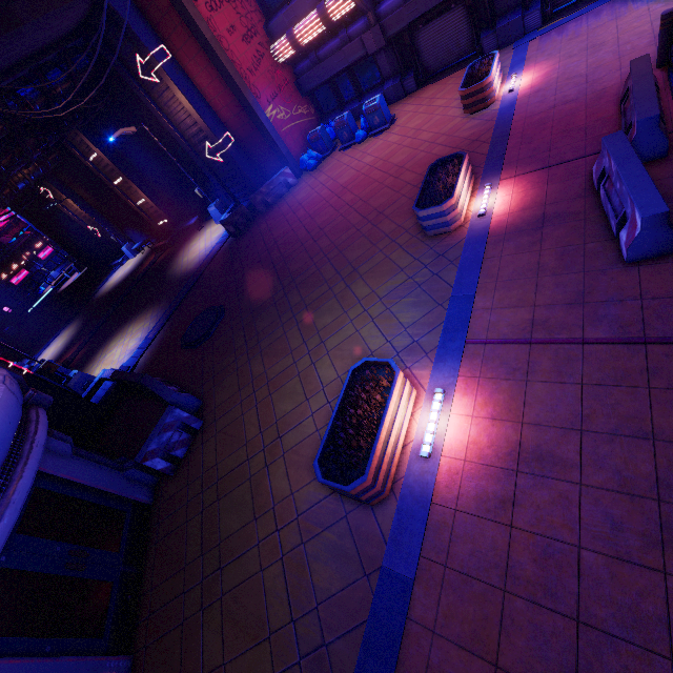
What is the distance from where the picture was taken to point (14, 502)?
4863 millimetres

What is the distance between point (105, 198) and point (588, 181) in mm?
29813

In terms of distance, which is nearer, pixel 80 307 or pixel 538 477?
pixel 538 477

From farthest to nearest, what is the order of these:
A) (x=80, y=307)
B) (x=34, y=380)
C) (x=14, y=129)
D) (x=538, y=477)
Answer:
1. (x=80, y=307)
2. (x=14, y=129)
3. (x=34, y=380)
4. (x=538, y=477)

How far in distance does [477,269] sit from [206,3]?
15857mm

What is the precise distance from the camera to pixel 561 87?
9.56 meters

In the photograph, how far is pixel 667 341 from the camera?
456 cm

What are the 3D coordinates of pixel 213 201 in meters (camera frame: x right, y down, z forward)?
(-7.16, -7.90, 19.67)

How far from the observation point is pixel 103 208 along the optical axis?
2650 cm

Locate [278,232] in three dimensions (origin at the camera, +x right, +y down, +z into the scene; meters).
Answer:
(-2.49, -4.42, 14.35)

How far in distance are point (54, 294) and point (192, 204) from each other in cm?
3124

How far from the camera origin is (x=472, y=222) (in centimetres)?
809

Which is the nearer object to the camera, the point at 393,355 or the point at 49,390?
the point at 393,355

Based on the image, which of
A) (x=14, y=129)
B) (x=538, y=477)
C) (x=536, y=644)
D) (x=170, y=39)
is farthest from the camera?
(x=170, y=39)

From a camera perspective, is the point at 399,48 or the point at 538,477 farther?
the point at 399,48

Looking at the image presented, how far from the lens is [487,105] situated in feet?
36.1

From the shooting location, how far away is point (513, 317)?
19.7 feet

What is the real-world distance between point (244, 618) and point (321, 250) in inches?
376

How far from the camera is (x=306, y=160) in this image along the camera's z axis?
16719 millimetres

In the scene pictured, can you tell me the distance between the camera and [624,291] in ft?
17.2

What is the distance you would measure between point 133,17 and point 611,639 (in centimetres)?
2147

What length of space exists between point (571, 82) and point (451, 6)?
743 centimetres

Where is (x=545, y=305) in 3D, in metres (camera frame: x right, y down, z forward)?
(3.61, -0.54, 5.82)
